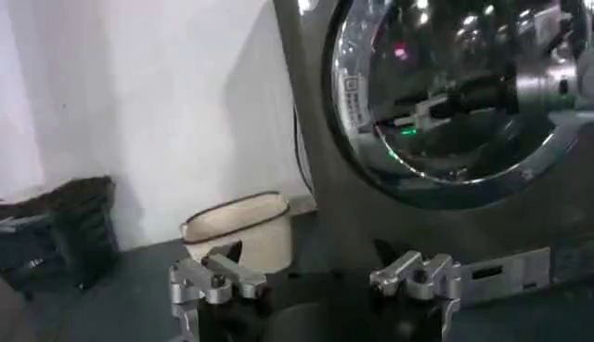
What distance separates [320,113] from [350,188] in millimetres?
176

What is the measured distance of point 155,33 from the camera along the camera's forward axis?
1.249m

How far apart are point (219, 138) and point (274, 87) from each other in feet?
1.096

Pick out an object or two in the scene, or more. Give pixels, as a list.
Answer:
- dryer door [464,84]

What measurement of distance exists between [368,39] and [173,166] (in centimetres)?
110.5

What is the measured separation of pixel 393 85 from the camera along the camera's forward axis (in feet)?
2.073

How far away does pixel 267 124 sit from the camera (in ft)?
4.538

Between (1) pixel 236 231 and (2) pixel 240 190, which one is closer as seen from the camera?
(1) pixel 236 231

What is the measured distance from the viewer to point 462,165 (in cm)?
67.0

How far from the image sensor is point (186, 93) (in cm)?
131.8

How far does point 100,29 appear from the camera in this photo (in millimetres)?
1228

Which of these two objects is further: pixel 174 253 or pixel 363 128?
pixel 174 253

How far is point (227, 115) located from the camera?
135.7 centimetres

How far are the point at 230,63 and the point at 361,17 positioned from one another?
0.864 metres

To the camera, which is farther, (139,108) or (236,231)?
(139,108)

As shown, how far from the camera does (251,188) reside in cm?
145.3

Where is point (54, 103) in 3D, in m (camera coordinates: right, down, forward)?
(-1.034, -0.302, 1.289)

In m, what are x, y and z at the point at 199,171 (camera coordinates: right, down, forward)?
(-0.455, -0.016, 1.411)
